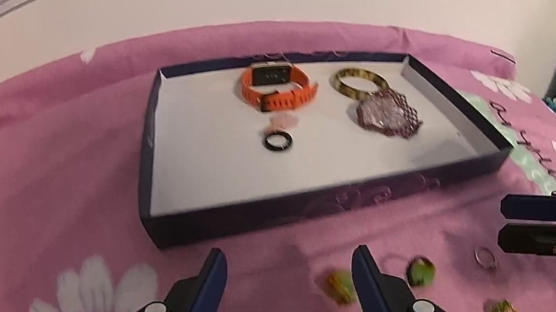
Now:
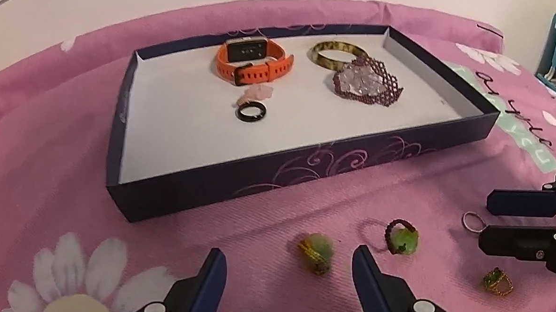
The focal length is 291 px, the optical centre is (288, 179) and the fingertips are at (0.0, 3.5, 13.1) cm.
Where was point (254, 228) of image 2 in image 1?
[282, 260]
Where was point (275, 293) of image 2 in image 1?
out of view
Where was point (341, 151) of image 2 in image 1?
[366, 188]
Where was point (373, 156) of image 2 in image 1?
[395, 192]
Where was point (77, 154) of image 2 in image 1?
[99, 173]
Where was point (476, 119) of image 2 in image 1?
[492, 156]
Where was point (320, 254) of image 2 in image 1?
[346, 288]
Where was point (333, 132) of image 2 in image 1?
[358, 168]
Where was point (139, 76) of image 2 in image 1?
[163, 96]
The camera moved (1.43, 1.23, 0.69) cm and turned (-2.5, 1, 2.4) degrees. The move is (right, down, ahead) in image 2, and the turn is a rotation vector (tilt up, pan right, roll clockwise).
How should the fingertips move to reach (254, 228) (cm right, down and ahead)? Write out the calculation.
In image 1: (282, 260)
Lens distortion: small
With the camera's turn undone = (282, 260) rotated by (2.5, -1, -2.4) degrees = (280, 247)
Shift in x = 280 - 254 = 26 px
Pixels from centre = 280 - 288 = -8 px
Depth = (focal length * move right - pixels from centre * move ahead) / shift = (291 * 1.43 - (-8) * 0.69) / 26 = (416.13 - (-5.52)) / 26 = 421.65 / 26 = 16.2 cm
Right of the camera = (x - centre x) * depth / focal length = (254 - 288) * 16.2 / 291 = -1.9 cm
Down from the camera = (y - centre y) * depth / focal length = (228 - 179) * 16.2 / 291 = 2.7 cm
From the fingertips = (right, down, depth) - fingertips = (-1.9, 2.7, 16.2) - (0.0, 3.5, 13.1) = (-1.9, -0.8, 3.1) cm
Is that point where the fingertips would close? no
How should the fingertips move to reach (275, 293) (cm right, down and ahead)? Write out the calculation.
In image 1: out of view, so can't triangulate
Depth: about 12.9 cm
Right of the camera: about -0.6 cm
Down from the camera: about 5.4 cm
From the fingertips = (right, down, depth) - fingertips = (-0.6, 5.4, 12.9) - (0.0, 3.5, 13.1) = (-0.6, 1.9, -0.2) cm
Is that point where the fingertips would close? maybe
